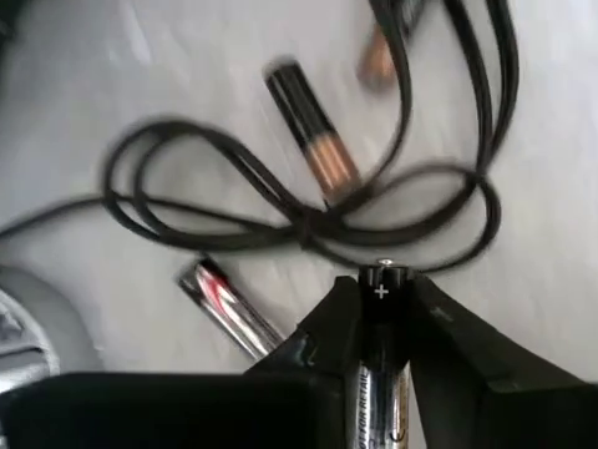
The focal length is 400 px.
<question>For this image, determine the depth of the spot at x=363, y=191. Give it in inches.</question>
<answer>5.2 in</answer>
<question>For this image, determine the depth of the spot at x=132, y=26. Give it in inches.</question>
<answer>6.6 in</answer>
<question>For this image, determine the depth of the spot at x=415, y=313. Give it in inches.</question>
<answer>3.4 in</answer>
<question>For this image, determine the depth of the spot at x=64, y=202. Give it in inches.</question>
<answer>6.3 in</answer>
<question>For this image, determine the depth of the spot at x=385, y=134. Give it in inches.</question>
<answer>5.7 in</answer>
